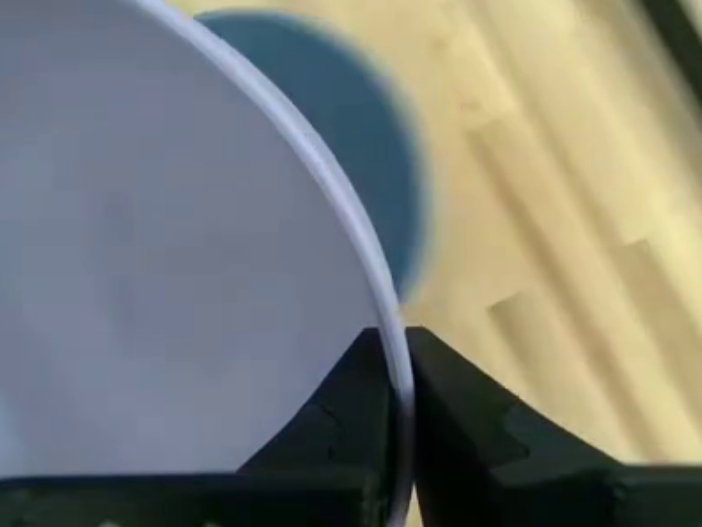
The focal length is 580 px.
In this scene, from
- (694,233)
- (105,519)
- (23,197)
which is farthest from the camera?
(694,233)

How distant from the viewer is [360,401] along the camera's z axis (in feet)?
0.245

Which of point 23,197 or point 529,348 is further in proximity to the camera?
point 529,348

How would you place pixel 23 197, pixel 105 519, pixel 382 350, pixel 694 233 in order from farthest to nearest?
pixel 694 233, pixel 23 197, pixel 382 350, pixel 105 519

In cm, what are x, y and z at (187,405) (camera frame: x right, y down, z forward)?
(-3.6, 3.1, 12.5)

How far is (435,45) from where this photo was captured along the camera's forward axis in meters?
0.402

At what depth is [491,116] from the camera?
1.298ft

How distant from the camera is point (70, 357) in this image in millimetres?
130

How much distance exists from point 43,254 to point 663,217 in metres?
0.376

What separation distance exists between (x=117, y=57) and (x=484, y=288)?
0.329 m

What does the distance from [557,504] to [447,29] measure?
40.6 cm

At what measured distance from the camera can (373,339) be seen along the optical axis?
0.100 meters

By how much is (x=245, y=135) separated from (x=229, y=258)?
2.6cm

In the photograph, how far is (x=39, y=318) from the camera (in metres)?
0.128

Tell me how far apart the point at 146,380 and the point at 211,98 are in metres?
0.067

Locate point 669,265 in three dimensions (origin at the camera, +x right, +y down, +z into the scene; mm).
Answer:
(209, 1, 378)

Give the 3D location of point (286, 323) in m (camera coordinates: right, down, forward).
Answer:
(-0.012, 0.011, 0.109)

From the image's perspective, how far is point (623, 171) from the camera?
1.259 ft

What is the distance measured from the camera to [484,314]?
0.391 meters

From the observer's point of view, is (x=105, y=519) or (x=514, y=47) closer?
(x=105, y=519)

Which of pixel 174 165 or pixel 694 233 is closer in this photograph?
pixel 174 165

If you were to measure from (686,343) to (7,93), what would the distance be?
1.310ft

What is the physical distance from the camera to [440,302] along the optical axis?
39.5 centimetres
